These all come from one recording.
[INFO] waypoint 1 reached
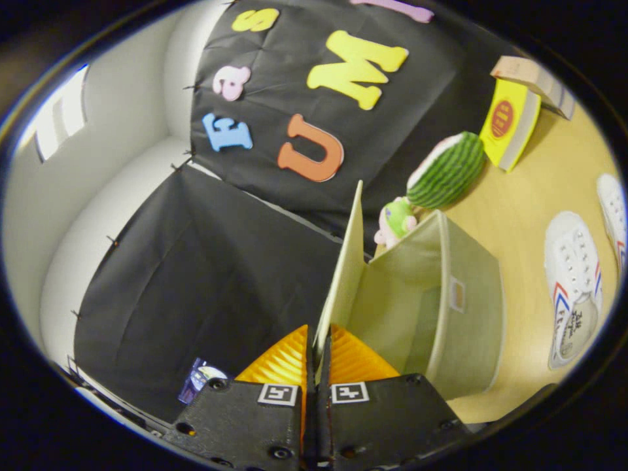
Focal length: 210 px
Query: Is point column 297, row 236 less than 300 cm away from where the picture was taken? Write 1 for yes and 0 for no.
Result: 1
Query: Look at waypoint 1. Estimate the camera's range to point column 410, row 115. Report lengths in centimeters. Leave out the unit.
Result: 55.0
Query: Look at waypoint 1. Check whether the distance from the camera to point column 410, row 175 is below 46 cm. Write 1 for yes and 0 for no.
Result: 0
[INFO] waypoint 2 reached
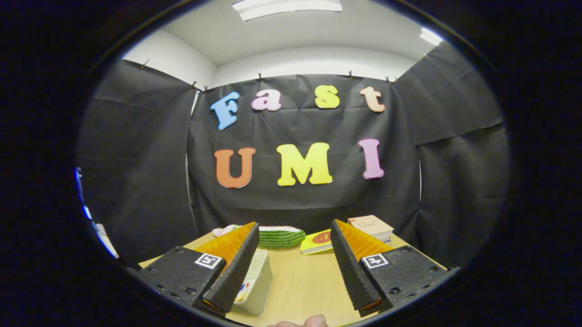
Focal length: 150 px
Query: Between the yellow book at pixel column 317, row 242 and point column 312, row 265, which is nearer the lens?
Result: point column 312, row 265
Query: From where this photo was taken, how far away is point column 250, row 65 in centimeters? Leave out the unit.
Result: 111.8
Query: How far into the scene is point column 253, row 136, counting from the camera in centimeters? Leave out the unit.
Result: 96.3
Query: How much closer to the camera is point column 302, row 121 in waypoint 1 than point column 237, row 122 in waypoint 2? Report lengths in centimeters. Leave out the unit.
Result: 25.0
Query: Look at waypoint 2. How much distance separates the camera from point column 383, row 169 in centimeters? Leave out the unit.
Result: 90.0
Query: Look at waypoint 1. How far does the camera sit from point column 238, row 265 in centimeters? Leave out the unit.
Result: 99.6
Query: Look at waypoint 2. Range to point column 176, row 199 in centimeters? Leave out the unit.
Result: 79.2
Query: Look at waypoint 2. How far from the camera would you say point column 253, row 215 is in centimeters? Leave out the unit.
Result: 89.7
